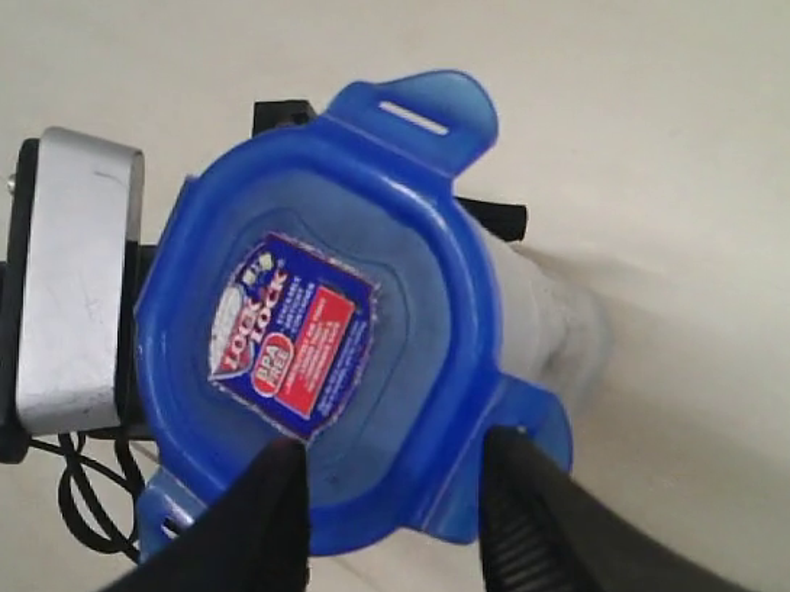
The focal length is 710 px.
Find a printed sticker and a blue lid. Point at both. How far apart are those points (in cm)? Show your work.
Printed sticker: at (293, 327), depth ~ 15.2 cm
Blue lid: at (318, 308), depth ~ 14.8 cm
Gap across the image ~ 0.7 cm
Depth gap = 15.2 - 14.8 = 0.4 cm
Distance = sqrt(gap across the image**2 + depth gap**2) = sqrt(0.7**2 + 0.4**2) = 0.8 cm
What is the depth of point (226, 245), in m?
0.16
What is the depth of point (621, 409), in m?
0.28
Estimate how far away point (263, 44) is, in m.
0.38
